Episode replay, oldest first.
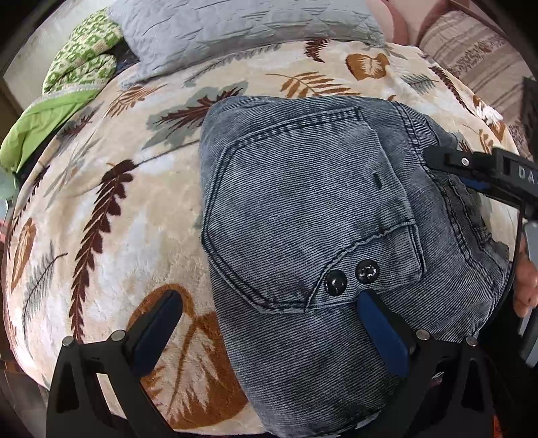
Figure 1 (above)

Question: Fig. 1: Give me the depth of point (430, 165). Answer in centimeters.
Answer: 10.5 cm.

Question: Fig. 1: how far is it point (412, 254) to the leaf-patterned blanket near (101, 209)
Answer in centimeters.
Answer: They're about 27.3 cm apart.

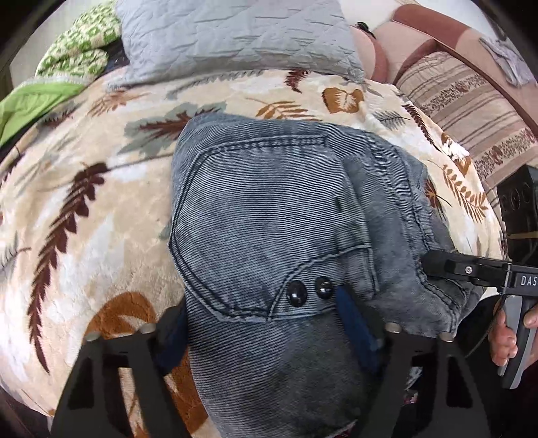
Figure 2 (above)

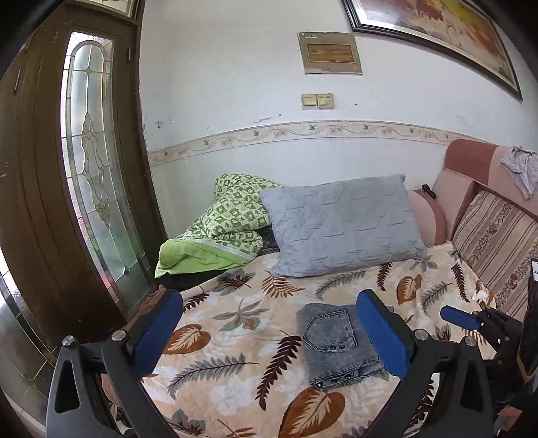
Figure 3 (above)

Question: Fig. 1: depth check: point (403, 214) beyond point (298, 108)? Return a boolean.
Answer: False

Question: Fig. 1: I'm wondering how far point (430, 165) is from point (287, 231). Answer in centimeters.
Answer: Close to 11.4 cm.

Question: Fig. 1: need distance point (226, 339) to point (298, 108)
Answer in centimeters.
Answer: Best guess: 15.1 cm.

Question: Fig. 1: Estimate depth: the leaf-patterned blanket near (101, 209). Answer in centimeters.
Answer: It's about 16.8 cm away.

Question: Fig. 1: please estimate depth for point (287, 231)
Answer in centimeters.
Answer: 10.6 cm, roughly.

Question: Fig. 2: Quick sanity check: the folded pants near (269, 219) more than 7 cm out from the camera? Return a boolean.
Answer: True

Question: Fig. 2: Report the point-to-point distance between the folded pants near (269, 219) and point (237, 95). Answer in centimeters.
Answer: ~28.4 cm

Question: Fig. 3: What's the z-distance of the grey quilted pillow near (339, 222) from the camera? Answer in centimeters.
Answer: The camera is 76.5 cm from the grey quilted pillow near (339, 222).

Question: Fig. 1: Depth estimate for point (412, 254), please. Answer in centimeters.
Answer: Looks like 9.0 cm.

